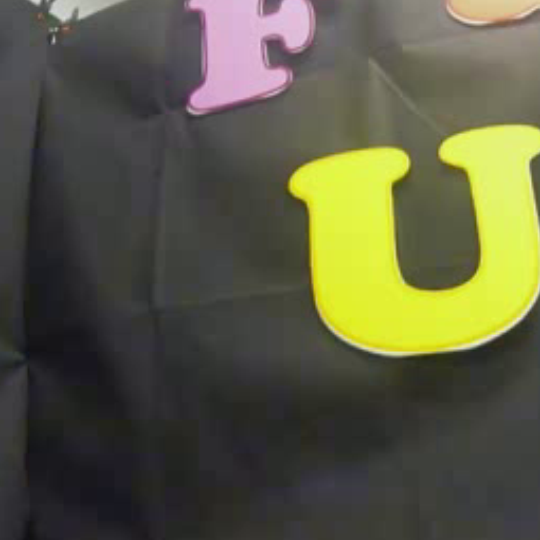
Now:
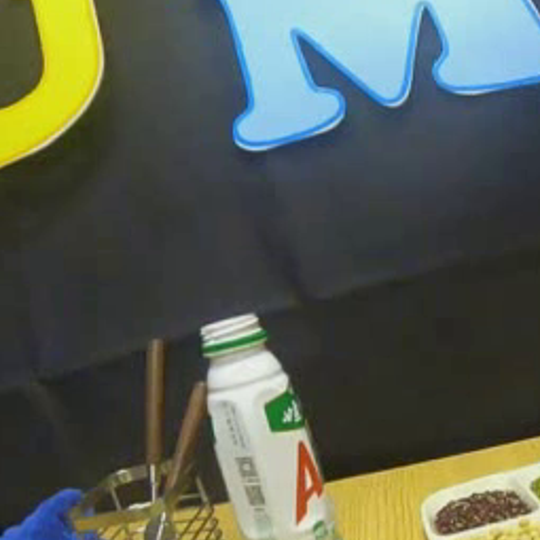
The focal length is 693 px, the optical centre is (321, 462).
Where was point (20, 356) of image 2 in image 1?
out of view
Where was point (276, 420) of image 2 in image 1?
out of view
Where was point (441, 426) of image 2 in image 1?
out of view
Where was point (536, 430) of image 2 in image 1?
out of view
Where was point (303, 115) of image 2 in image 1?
out of view
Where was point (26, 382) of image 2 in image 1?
out of view
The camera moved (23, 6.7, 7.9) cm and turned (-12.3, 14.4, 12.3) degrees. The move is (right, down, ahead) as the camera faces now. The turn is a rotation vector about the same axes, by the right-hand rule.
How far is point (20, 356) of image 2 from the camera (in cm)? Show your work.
In image 1: out of view, so can't triangulate
Depth by eye ~ 69.8 cm
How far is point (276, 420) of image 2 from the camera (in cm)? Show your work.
In image 1: out of view, so can't triangulate
Depth by eye ~ 40.9 cm
